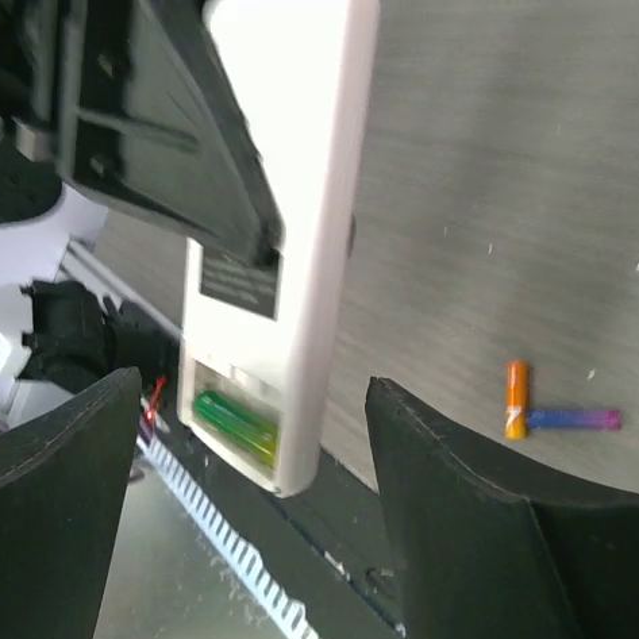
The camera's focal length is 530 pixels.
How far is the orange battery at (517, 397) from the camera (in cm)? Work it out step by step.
True size ≈ 4.4 cm
Endpoints: (516, 440), (519, 360)
Size in the image = √((519 - 516)² + (440 - 360)²) = 80 px
Depth = focal length × true size / size in the image = 530 × 4.4 / 80 = 29.1 cm
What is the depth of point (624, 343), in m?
0.266
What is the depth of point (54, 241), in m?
0.746
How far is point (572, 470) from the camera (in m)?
0.271
